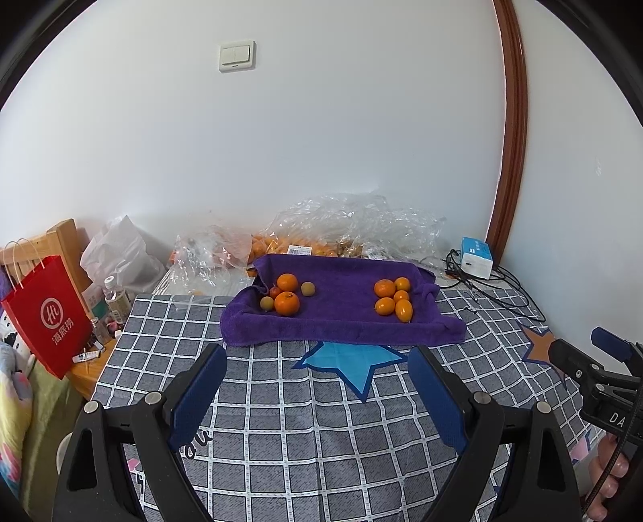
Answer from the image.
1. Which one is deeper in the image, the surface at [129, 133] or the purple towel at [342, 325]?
the surface at [129, 133]
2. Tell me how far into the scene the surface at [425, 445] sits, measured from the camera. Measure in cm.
22.0 cm
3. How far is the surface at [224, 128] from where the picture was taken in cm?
49.8 cm
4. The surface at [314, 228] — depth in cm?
59.7 cm
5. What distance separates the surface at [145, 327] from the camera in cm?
35.3 cm
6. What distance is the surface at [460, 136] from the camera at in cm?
52.7 cm
